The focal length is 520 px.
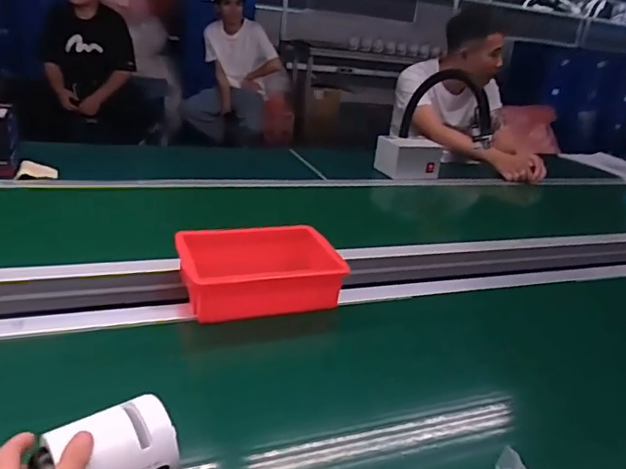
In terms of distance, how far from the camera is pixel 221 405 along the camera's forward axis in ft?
3.437

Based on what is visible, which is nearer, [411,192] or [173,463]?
[173,463]

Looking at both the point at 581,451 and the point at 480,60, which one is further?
the point at 480,60

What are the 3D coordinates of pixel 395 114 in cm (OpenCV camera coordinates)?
(31.8, -45.9, 199.2)

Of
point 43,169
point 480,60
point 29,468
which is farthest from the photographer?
point 480,60

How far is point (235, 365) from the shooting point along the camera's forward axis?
3.343 ft

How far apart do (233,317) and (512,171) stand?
1.114 meters

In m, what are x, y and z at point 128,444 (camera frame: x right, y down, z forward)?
(-0.156, 0.178, 0.438)

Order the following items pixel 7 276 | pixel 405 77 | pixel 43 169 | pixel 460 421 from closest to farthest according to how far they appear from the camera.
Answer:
pixel 460 421 < pixel 7 276 < pixel 43 169 < pixel 405 77

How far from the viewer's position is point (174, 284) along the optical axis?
33.70 inches

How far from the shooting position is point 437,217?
194.8 cm

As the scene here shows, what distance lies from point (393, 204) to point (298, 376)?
1.094m

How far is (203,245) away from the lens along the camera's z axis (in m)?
0.830

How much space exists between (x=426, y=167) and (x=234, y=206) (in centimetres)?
63.3

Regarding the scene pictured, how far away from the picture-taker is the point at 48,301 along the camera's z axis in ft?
2.711

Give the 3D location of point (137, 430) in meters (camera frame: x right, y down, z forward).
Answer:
(-0.152, 0.170, 0.449)

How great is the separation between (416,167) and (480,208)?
0.394m

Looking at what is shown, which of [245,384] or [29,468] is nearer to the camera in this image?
[29,468]

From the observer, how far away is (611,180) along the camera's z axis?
6.524ft

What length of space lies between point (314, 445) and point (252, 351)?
19.07 inches

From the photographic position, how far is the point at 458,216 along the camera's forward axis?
1.896 metres

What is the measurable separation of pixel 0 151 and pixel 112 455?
3.227ft

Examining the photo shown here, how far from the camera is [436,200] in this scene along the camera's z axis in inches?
75.47
